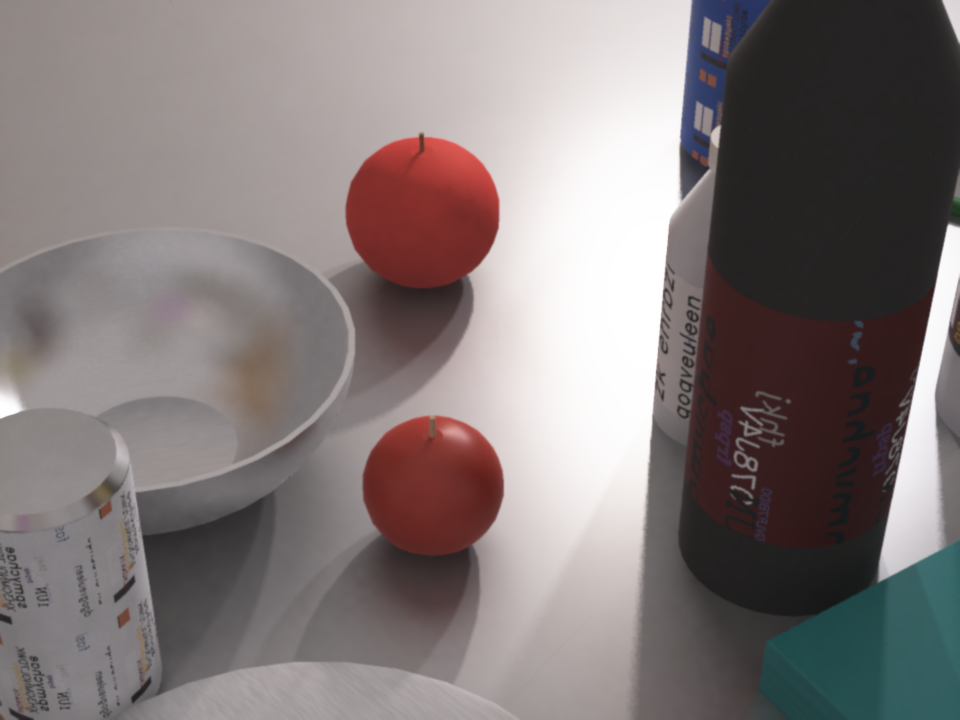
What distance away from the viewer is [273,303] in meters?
0.852

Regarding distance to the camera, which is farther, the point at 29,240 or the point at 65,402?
the point at 29,240

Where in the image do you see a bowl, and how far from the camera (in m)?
(181, 359), 0.862 m

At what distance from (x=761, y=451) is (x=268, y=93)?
50.2 cm

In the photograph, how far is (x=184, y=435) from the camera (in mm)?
827

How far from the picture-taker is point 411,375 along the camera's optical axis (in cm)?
87.0

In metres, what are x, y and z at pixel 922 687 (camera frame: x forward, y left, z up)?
(0.674, -0.169, -0.125)

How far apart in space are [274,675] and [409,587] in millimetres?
82

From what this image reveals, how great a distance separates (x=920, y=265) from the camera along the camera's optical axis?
0.645 metres

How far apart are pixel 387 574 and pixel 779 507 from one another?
172 millimetres

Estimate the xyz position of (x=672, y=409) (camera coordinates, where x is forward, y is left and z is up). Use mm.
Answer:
(824, -90, -23)

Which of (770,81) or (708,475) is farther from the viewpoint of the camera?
(708,475)

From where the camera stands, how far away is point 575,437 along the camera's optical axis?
83.4 centimetres

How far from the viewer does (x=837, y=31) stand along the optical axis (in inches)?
23.49

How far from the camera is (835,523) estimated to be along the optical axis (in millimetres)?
713

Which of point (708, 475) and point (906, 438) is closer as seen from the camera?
point (708, 475)

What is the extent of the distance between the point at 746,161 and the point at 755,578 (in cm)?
19.3

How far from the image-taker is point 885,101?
0.599 m
